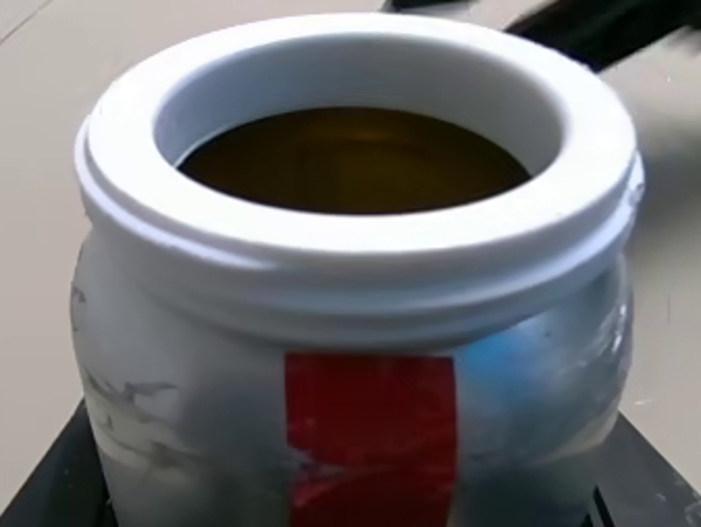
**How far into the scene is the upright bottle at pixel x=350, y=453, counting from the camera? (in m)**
0.064

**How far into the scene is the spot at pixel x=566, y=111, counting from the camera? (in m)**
0.077

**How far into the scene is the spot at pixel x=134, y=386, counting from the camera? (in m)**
0.068

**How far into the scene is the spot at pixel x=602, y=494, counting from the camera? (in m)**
0.085

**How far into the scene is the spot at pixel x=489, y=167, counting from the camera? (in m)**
0.088

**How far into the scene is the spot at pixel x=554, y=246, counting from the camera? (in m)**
0.064

